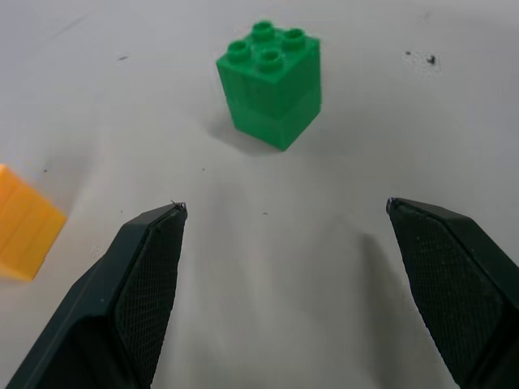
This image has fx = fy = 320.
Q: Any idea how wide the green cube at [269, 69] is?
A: 1.7 inches.
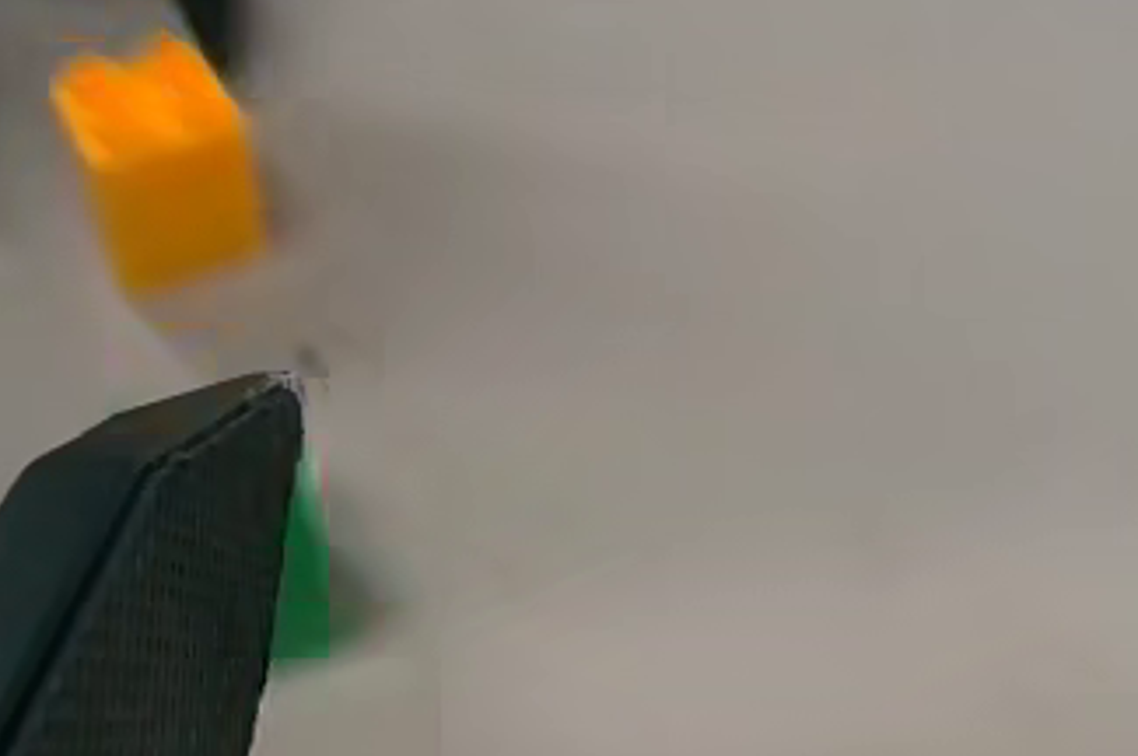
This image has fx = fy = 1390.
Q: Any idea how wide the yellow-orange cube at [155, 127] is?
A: 1.3 inches.
